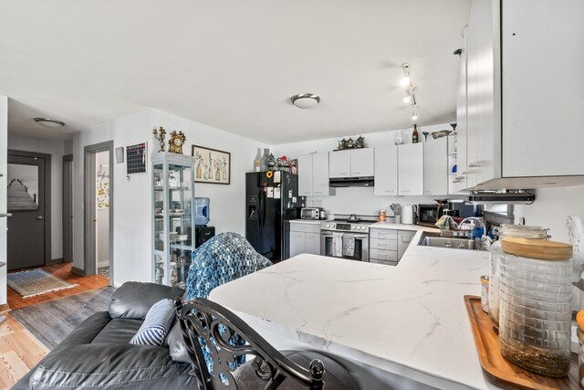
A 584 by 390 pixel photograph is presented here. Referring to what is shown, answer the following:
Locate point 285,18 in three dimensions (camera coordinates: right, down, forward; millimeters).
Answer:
(-43, -1098, 1583)

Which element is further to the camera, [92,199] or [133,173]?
[92,199]

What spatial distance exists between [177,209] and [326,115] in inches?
90.9

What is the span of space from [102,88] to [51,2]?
1195 mm

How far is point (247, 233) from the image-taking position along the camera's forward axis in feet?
14.7

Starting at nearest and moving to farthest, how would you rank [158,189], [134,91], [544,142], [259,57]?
[544,142] < [259,57] < [134,91] < [158,189]

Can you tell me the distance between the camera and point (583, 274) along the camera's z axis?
28.5 inches

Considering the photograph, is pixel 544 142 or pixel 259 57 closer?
pixel 544 142

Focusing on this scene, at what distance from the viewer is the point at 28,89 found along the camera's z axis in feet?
8.30

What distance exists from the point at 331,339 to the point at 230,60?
6.90 feet

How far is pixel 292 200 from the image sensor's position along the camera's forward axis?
460 cm

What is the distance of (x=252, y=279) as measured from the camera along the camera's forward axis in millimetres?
1233

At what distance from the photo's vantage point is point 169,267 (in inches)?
119

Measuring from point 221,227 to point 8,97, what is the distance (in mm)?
2819

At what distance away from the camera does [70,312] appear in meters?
2.78

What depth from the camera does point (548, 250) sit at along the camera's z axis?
0.53 metres

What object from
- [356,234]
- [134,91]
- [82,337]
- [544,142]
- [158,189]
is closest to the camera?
[544,142]

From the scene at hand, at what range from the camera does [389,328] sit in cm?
77

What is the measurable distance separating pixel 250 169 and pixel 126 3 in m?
3.35

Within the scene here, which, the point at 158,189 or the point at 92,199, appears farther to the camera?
the point at 92,199

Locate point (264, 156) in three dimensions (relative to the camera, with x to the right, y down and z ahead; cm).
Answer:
(-52, -72, 478)

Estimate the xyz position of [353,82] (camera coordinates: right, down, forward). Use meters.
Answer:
(0.59, -1.08, 2.43)

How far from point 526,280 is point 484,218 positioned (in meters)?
2.50
